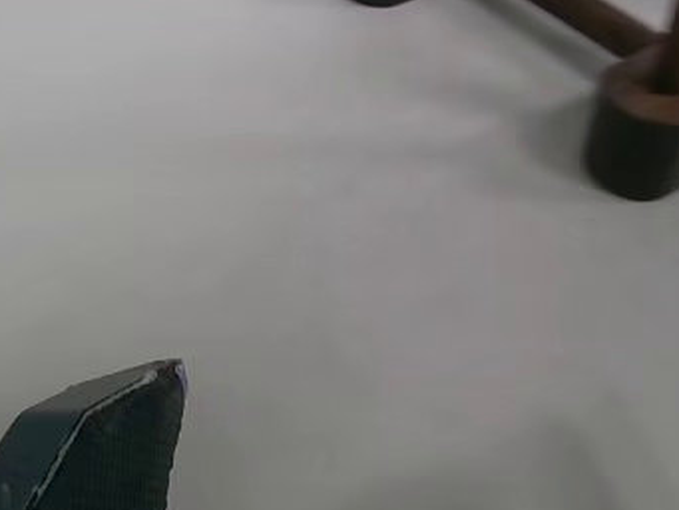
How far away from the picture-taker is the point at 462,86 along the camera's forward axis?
0.192 m

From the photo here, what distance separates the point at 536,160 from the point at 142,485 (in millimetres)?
117

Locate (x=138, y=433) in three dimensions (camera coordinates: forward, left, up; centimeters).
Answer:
(8.7, 2.2, -2.0)

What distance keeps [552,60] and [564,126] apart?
0.027m

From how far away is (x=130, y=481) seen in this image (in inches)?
3.30

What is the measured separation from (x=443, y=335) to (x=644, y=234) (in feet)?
0.167

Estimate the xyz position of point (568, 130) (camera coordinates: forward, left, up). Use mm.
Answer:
(180, -52, 28)

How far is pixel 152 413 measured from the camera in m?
0.091

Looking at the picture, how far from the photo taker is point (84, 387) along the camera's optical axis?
8.9 cm

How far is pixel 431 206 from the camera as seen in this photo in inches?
6.38

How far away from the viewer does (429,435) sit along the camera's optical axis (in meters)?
0.123

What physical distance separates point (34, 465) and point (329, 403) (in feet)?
0.208

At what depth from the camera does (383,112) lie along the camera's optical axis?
0.185 meters

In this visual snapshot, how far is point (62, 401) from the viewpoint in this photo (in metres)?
0.083

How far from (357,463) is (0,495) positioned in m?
0.063

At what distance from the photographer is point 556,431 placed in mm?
122

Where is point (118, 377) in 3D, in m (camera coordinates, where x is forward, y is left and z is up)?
(0.094, 0.026, -0.015)

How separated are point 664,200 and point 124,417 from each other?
0.125 m
